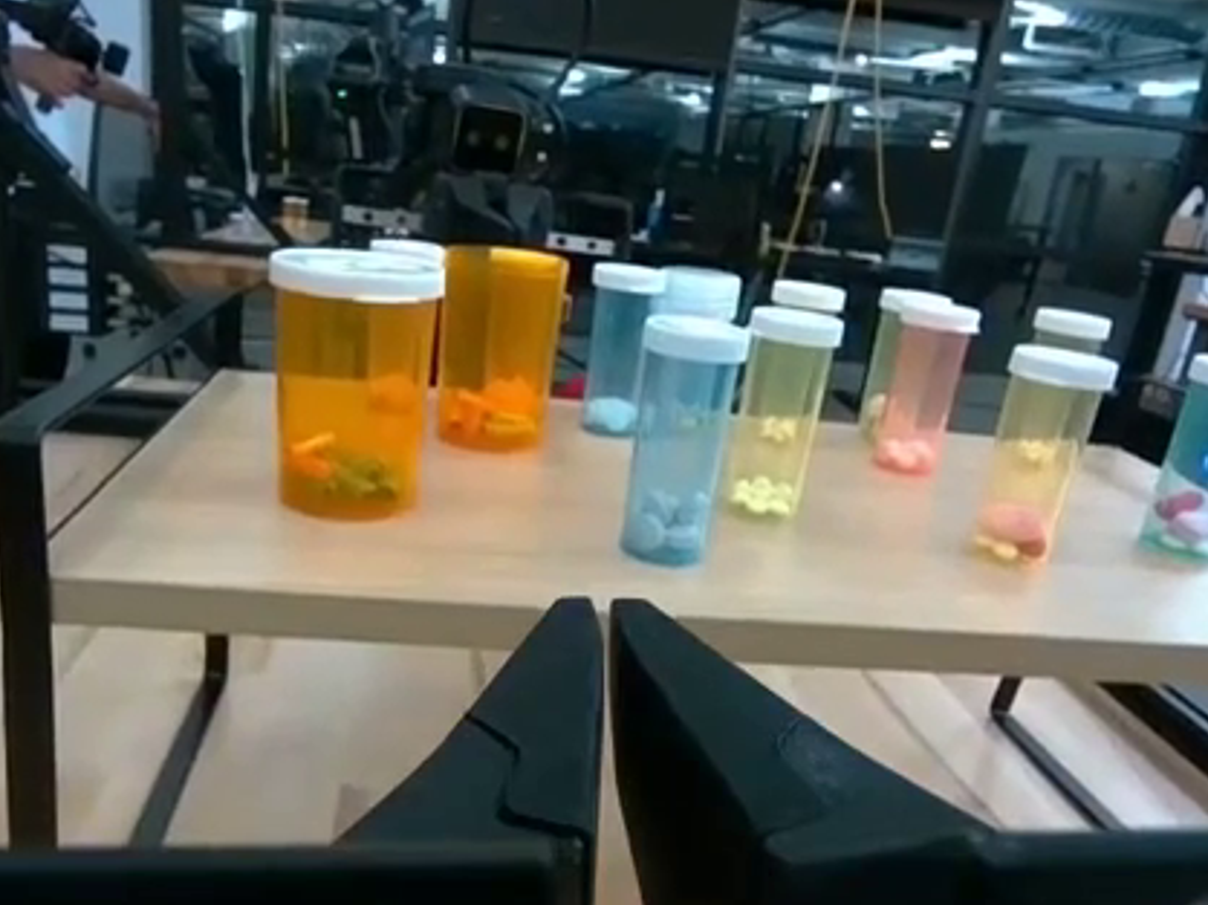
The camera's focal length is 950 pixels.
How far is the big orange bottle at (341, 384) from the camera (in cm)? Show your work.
Actual span ~ 4.0 cm
Opposite edges: (275, 384), (426, 384)
Span in the image = 426 - 275 = 151 px
Distance = focal length * actual span / span in the image = 950 * 4.0 / 151 = 25.2 cm
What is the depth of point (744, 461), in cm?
29.2
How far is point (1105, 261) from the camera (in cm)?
462.5
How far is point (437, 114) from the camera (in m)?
0.58
